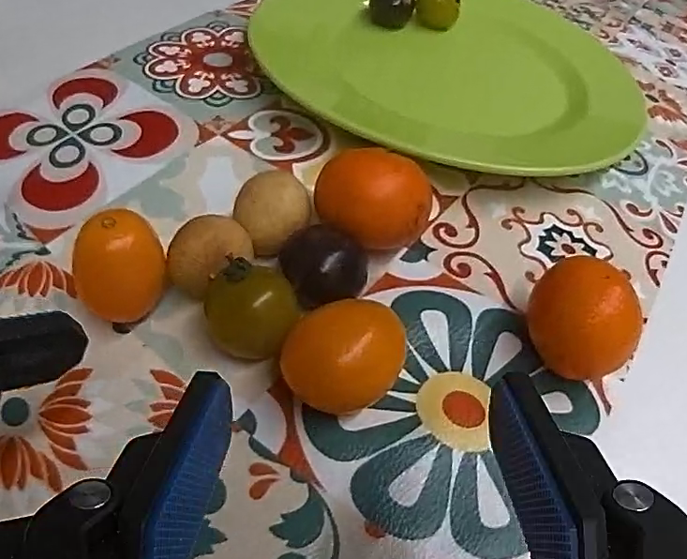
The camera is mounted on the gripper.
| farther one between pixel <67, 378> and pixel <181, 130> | pixel <181, 130> |
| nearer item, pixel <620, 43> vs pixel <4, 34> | pixel <4, 34> |
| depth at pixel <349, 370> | 15.1 cm |
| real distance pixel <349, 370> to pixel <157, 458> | 6.8 cm |
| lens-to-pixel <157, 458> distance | 9.2 cm |
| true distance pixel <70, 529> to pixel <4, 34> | 33.8 cm |
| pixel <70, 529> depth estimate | 7.1 cm |
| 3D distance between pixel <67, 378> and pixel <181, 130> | 12.7 cm |
